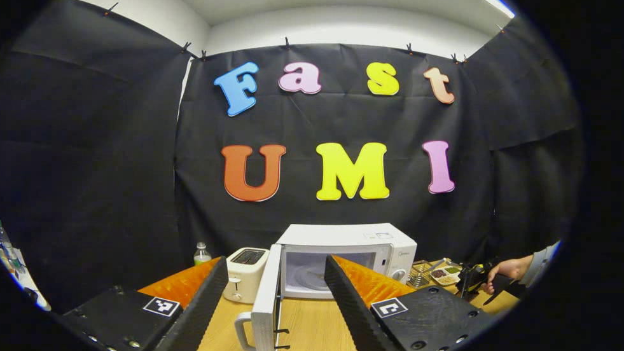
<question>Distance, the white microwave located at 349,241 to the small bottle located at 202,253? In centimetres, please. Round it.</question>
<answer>Roughly 45 cm.</answer>
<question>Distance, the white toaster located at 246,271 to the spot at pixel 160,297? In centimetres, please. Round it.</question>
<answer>Roughly 47 cm.</answer>
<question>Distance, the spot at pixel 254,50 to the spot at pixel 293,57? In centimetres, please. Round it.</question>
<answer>Roughly 25 cm.</answer>
